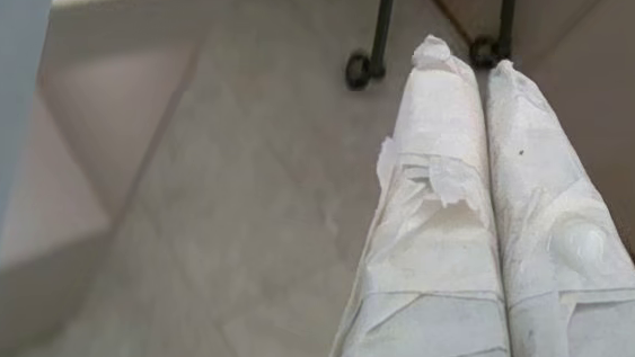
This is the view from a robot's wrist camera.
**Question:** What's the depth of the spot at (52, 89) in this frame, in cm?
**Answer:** Roughly 98.9 cm.

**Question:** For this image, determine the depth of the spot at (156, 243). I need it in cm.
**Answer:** About 145.6 cm from the camera.

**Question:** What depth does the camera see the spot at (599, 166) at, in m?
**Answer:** 1.906 m from the camera.

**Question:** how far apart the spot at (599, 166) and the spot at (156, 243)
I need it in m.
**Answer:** ~1.167 m

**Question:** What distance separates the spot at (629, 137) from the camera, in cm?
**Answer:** Depth: 181.3 cm.

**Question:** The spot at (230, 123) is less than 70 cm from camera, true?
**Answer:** No.

